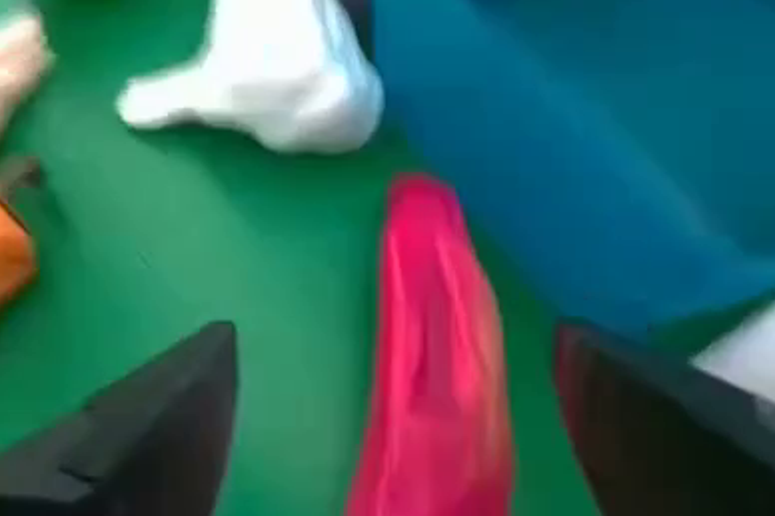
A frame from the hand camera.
wrist camera: gripper needs up or down to point at the blue basket at (648,85)? -> up
Alignment to the red pepper at (426,383), two components please: lateral and vertical. Don't use digits. -> right nine millimetres, down sixteen millimetres
What's the forward offset of the red pepper at (426,383) from the fingertips along the tool axis? Don't use digits. -> fifteen millimetres
Lateral offset, tool tip to the blue basket at (648,85)? Don't use digits. -> right one hundred three millimetres
How far forward is the blue basket at (648,85), measured from the fingertips along where the gripper points? Don't use digits. -> one hundred thirty-nine millimetres
